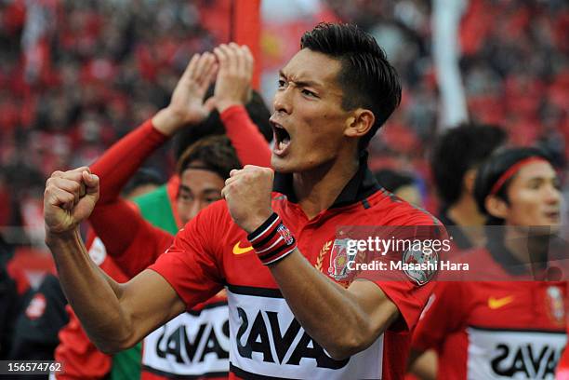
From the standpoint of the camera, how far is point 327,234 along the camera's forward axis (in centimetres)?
607

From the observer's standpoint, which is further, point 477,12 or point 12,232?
point 477,12

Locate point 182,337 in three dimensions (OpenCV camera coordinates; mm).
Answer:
(-406, 588, 7824)

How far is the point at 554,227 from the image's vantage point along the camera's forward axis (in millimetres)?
8578

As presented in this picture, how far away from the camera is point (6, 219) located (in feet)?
81.4

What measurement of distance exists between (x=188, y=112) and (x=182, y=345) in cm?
95

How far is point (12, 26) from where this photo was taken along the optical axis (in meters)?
35.8

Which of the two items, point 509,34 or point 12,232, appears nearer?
point 12,232

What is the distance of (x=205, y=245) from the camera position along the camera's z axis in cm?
623

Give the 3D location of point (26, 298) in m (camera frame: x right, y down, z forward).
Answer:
(-1.41, 0.59, 10.74)

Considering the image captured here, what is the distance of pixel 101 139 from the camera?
3209cm

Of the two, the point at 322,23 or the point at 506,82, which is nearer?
the point at 322,23

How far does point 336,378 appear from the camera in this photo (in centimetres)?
582

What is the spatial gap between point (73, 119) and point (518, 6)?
1030 cm

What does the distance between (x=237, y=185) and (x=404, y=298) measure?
73 cm

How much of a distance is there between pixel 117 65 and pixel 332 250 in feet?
97.7

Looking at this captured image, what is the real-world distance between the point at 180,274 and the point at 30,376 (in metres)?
3.61

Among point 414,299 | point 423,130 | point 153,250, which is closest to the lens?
point 414,299

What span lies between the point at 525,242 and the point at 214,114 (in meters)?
1.52

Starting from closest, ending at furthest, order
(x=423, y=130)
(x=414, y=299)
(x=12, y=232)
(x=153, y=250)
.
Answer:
(x=414, y=299)
(x=153, y=250)
(x=12, y=232)
(x=423, y=130)

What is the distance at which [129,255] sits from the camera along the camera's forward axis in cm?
774

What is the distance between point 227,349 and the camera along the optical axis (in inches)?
301

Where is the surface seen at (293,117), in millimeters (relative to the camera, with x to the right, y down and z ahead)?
(27, -218, 5937)
